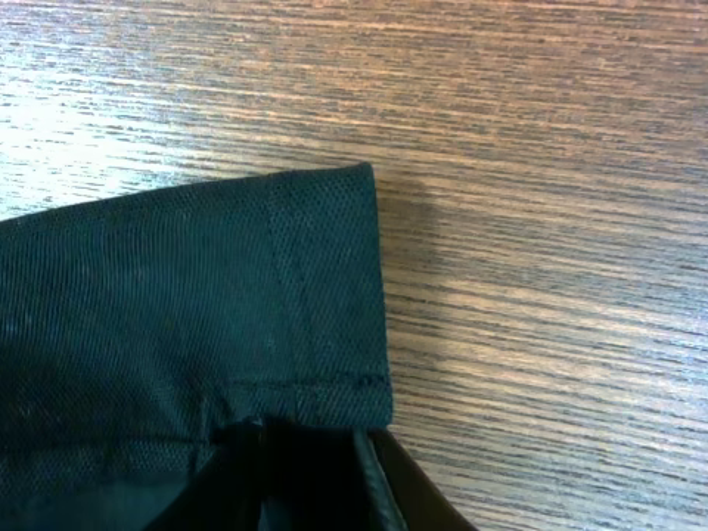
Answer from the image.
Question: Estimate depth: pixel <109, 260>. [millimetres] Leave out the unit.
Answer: 93

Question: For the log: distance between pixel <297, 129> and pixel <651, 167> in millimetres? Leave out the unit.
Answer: 69

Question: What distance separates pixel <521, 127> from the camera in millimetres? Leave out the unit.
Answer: 96

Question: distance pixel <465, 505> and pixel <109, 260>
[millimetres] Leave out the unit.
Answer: 90

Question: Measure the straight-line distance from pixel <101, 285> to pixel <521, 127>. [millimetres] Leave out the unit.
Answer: 90

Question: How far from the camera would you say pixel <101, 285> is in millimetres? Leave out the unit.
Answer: 93

